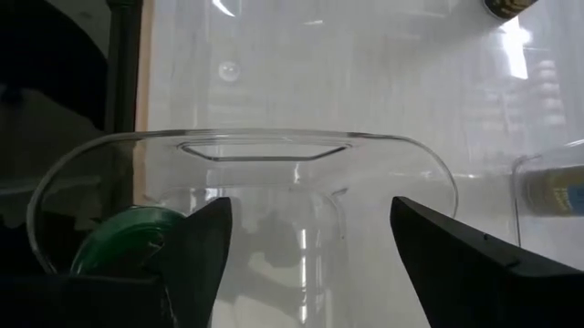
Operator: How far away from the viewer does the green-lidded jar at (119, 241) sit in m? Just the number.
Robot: 0.094
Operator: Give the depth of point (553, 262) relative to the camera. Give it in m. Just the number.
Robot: 0.061
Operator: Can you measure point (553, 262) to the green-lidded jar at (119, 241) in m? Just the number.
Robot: 0.114
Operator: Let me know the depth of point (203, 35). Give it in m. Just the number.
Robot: 0.233
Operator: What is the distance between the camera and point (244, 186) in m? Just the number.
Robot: 0.221
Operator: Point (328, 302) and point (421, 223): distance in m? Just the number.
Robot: 0.162
